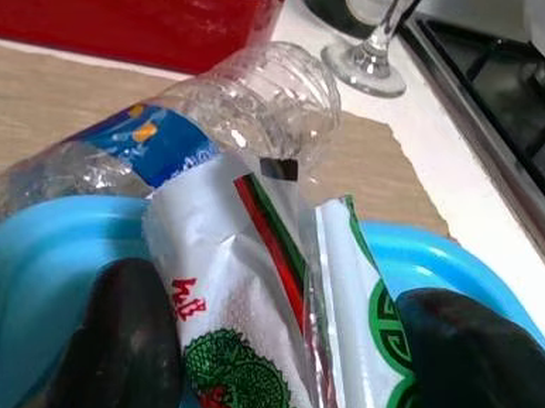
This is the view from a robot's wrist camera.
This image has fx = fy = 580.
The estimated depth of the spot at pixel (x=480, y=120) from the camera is 410 millimeters.
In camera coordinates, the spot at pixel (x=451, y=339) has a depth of 79 millimeters.
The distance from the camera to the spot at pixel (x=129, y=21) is 297 millimeters.
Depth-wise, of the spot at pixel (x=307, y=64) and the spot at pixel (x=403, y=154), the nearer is the spot at pixel (x=307, y=64).
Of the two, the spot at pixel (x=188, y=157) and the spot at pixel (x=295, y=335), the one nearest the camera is the spot at pixel (x=295, y=335).
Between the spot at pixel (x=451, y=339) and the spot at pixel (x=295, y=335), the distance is 21 millimeters.
